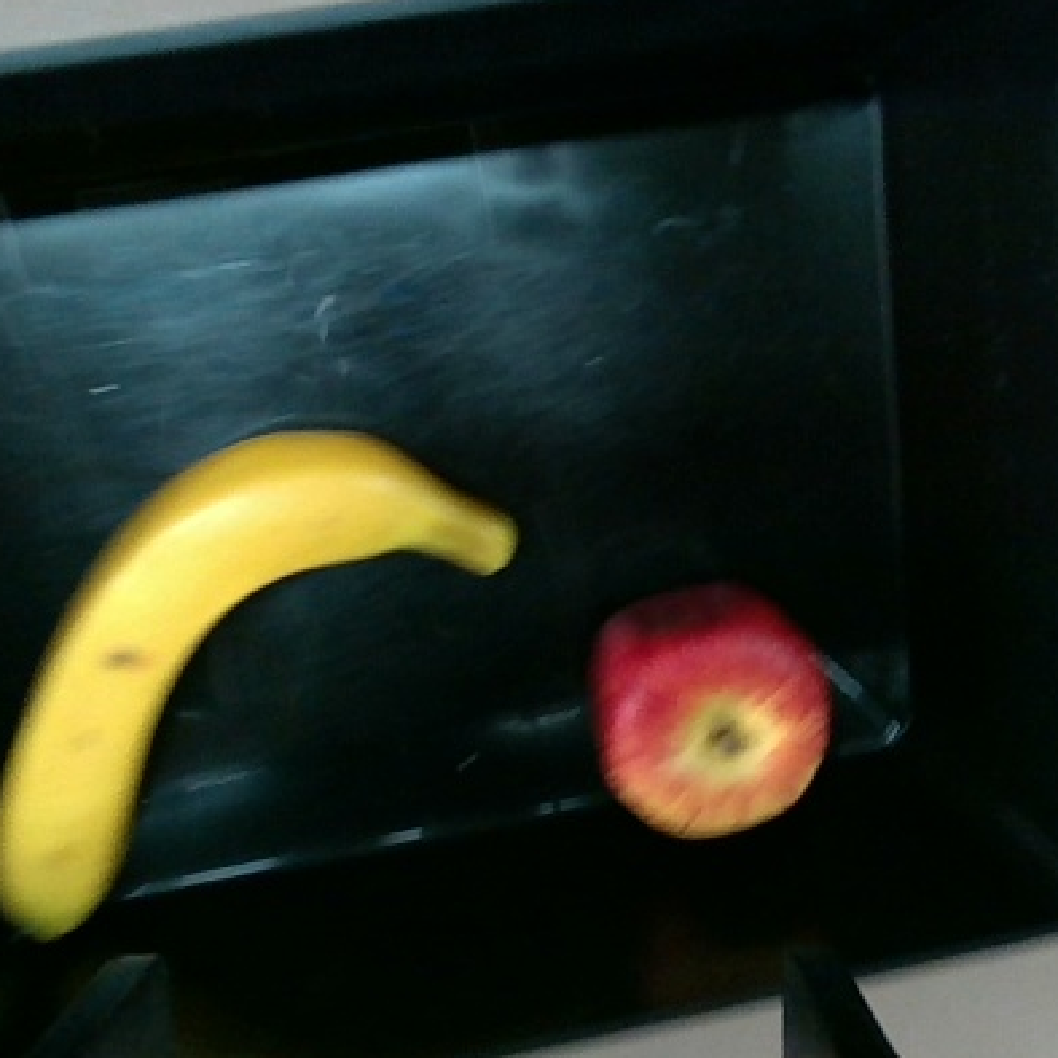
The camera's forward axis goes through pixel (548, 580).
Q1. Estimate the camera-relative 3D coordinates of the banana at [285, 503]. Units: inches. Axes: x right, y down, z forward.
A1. [-2.8, -0.8, 11.0]

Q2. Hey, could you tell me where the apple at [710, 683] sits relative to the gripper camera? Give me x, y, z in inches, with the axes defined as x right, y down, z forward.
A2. [1.7, 1.1, 11.1]

